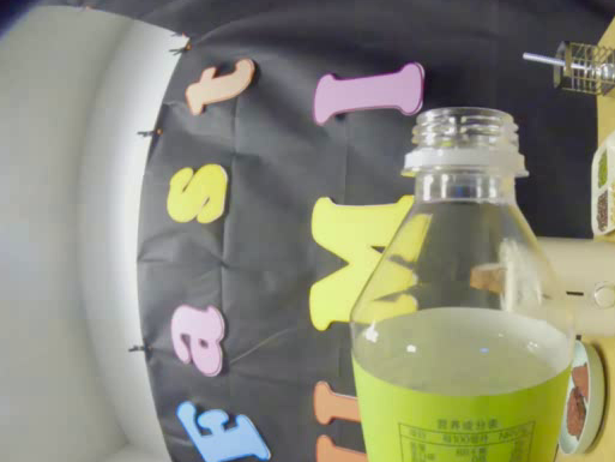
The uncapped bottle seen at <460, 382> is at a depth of 71 mm.
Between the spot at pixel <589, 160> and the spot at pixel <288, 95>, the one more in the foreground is the spot at pixel <589, 160>.
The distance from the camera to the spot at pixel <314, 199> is 893 mm.
